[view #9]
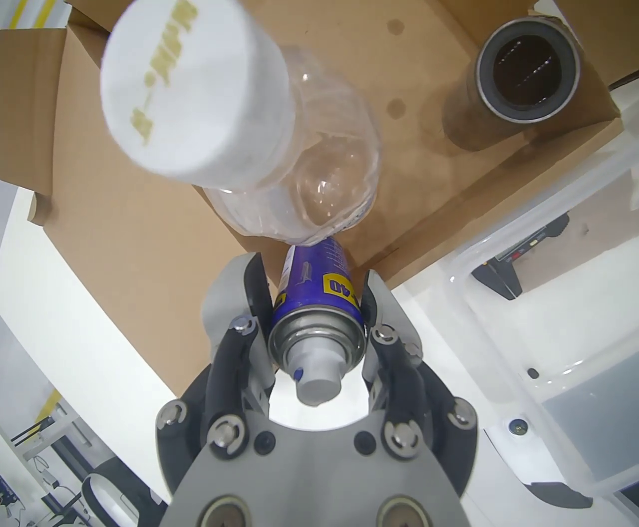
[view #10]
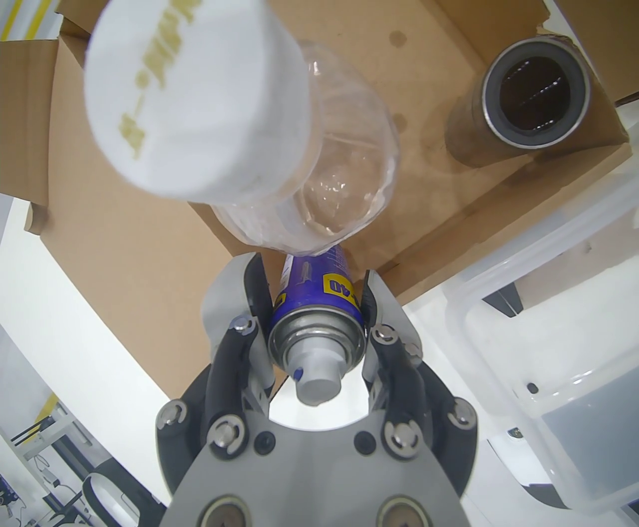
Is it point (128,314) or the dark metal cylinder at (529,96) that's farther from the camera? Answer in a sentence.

Checking point (128,314) against the dark metal cylinder at (529,96), the farther from the camera turns out to be point (128,314).

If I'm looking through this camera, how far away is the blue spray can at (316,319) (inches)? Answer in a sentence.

From the look of it, the blue spray can at (316,319) is 4.0 inches from the camera.

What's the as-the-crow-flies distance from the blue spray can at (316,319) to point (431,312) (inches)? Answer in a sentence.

From the blue spray can at (316,319) to point (431,312) it is 6.0 inches.

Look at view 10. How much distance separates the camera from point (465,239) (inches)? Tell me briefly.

The camera depth at point (465,239) is 5.9 inches.

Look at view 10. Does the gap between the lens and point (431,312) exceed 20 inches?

nope

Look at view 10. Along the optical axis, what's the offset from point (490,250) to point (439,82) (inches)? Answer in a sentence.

With point (490,250) set to zero depth, point (439,82) sits at 1.4 inches.

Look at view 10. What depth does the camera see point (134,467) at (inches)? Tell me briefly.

Point (134,467) sits 16.5 inches from the camera.

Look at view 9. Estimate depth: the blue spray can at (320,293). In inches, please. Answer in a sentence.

The camera's distance to the blue spray can at (320,293) comes out to 4.3 inches.

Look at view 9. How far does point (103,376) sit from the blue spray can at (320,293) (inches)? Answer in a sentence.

A straight line from the blue spray can at (320,293) to point (103,376) would be 17.8 inches long.

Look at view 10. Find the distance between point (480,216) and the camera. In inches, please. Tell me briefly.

The camera is separated from point (480,216) by 6.3 inches.

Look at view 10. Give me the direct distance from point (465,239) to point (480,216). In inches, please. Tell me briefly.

Straight-line distance, point (465,239) to point (480,216): 1.1 inches.

